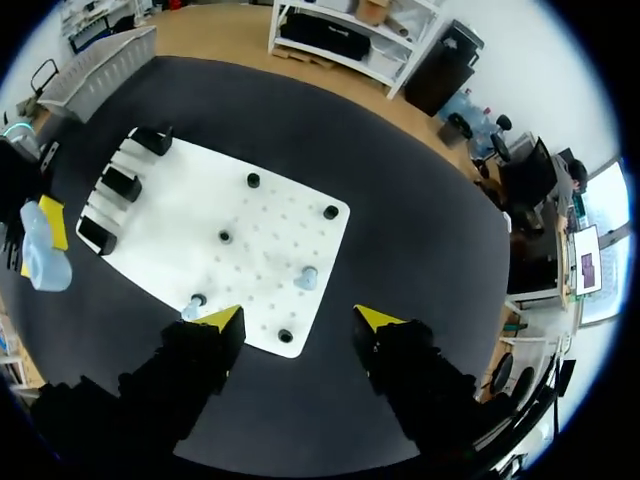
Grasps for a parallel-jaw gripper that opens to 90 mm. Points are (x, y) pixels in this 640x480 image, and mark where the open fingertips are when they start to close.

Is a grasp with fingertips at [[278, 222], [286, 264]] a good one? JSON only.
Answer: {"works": false, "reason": "misses"}

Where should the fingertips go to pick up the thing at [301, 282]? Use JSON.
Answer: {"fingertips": [[297, 259], [305, 301]]}

